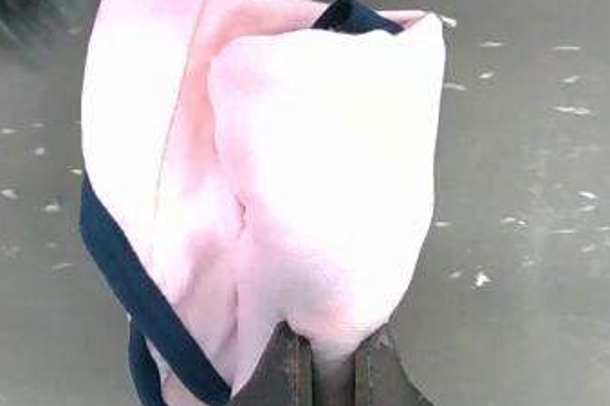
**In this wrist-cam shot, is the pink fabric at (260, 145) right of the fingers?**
nope

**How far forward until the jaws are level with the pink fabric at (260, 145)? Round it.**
1 cm

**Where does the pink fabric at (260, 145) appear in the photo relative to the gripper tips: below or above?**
above

